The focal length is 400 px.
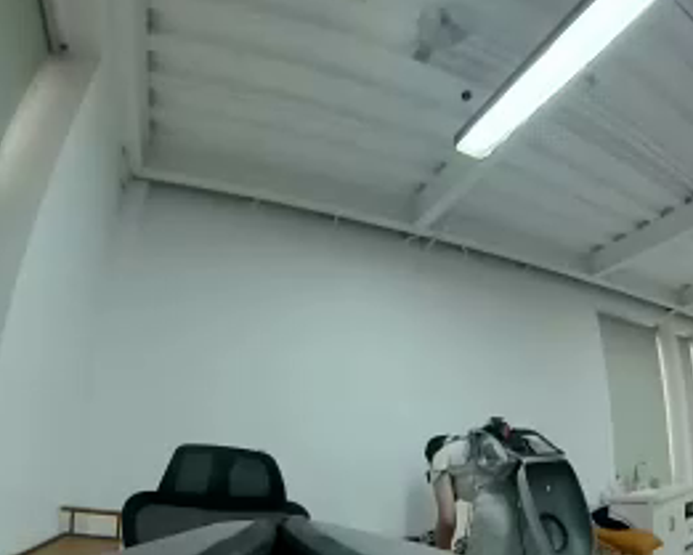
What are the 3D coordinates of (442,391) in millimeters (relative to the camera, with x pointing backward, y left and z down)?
(-2725, -677, 781)

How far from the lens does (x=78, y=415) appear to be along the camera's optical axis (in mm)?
1743

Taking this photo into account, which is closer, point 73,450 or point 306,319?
point 73,450

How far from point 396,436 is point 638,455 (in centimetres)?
293.1

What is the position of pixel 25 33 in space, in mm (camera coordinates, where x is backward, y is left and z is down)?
(-1056, 1098, -919)

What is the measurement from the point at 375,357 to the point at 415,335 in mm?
364

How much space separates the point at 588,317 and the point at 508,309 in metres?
1.126

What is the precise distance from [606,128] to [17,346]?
3148mm

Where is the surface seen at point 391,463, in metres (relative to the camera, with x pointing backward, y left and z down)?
(-2.381, -0.308, 1.160)

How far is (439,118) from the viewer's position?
2.285 m

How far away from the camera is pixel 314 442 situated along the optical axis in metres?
2.245

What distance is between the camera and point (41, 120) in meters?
1.188

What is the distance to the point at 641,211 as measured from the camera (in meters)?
3.009

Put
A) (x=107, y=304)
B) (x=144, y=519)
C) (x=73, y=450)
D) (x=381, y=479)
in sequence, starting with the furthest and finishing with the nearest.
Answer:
(x=381, y=479)
(x=107, y=304)
(x=73, y=450)
(x=144, y=519)

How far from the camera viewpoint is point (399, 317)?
9.225 ft

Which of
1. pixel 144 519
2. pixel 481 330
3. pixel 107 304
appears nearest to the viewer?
pixel 144 519

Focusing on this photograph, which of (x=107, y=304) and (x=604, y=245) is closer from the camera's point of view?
(x=107, y=304)

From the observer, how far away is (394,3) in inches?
64.92

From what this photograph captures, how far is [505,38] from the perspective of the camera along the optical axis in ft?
5.862

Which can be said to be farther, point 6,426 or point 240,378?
point 240,378

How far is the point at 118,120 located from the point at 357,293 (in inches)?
71.28

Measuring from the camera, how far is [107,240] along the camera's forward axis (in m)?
2.062

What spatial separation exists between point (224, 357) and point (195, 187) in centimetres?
117.9
